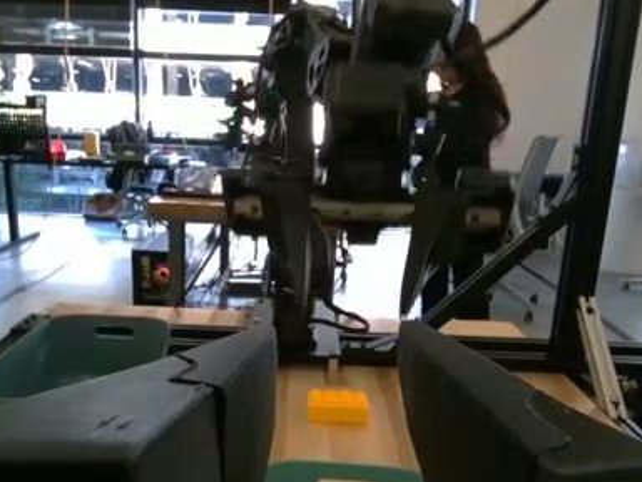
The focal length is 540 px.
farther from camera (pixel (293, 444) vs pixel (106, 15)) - Pixel (106, 15).
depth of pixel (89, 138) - 3623 millimeters.
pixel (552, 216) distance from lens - 687 millimeters.
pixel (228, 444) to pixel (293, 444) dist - 496 millimeters.
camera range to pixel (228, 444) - 65 millimeters.
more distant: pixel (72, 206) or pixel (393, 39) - Pixel (72, 206).
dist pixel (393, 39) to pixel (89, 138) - 3705 millimeters.
